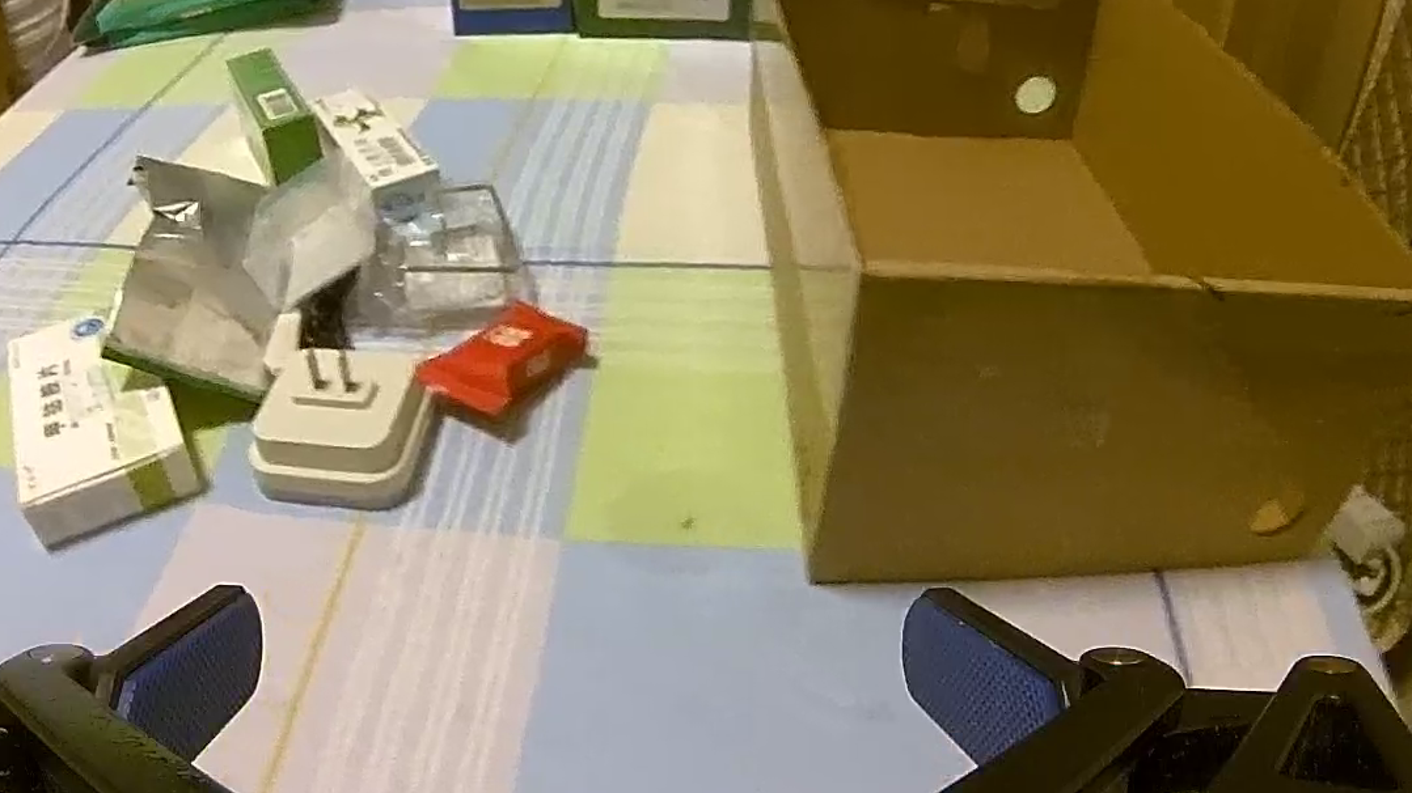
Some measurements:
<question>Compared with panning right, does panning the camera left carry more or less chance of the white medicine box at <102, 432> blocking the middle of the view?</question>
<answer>More</answer>
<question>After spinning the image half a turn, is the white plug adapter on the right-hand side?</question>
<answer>Yes</answer>
